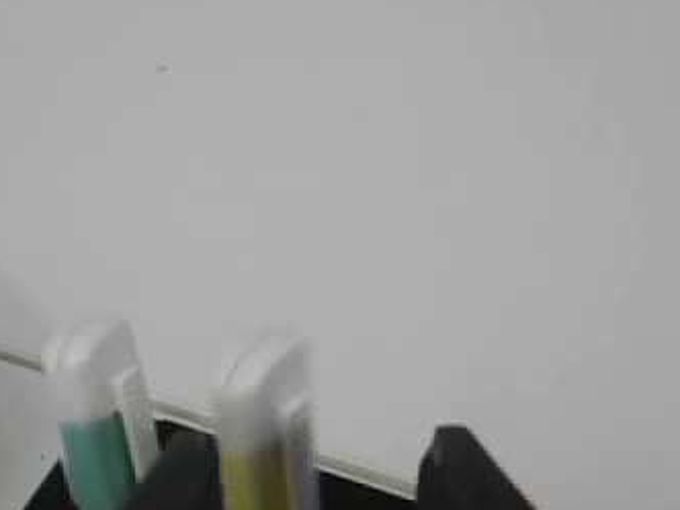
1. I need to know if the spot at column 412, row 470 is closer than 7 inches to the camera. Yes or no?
No.
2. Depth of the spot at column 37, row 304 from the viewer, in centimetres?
32.6
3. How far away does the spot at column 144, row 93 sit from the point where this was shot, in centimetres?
42.2
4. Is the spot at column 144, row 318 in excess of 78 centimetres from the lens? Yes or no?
No.
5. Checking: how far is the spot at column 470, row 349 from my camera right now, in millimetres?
312
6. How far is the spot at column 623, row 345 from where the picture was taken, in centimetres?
31.4
